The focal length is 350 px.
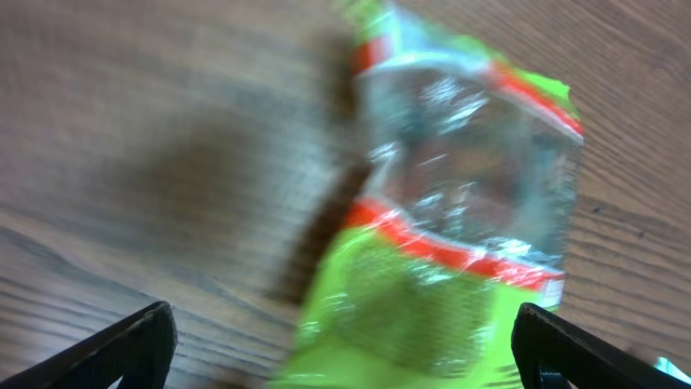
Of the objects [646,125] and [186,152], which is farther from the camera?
[646,125]

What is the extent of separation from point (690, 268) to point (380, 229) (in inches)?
9.23

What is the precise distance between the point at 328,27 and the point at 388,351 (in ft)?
0.44

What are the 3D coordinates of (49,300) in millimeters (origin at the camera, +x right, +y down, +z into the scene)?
(-111, 41, 131)

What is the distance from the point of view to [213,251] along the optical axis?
14.5 cm

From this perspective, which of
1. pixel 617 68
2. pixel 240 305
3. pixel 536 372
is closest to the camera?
pixel 536 372

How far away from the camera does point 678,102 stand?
21.4 centimetres

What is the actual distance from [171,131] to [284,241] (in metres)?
0.07

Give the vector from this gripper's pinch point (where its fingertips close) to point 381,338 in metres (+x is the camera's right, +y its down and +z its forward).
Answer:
(0.014, 0.016, 0.026)

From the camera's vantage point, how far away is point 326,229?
6.21 inches

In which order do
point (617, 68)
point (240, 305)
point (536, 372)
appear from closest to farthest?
point (536, 372) → point (240, 305) → point (617, 68)

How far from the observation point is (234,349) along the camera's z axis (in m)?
0.15

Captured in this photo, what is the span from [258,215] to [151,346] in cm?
7.3

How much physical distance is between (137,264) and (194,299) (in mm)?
26

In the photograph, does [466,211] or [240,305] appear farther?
[240,305]

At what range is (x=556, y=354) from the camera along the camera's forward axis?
0.08m

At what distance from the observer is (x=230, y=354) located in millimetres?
149

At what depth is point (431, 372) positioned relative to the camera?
122mm

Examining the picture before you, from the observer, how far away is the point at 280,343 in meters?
0.15

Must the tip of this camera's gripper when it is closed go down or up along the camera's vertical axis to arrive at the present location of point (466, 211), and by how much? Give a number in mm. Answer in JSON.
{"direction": "up", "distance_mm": 28}

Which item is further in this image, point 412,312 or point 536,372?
point 412,312

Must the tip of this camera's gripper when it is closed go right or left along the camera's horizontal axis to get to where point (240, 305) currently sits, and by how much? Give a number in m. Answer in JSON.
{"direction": "left", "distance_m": 0.043}

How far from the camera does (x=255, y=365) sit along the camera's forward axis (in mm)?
152

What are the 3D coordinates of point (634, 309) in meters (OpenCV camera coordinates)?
(0.177, 0.071, 0.210)

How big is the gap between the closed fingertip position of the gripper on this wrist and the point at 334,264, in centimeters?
2.9

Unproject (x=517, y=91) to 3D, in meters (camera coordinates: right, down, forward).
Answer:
(0.065, -0.038, 0.130)

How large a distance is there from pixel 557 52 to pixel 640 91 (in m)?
0.06
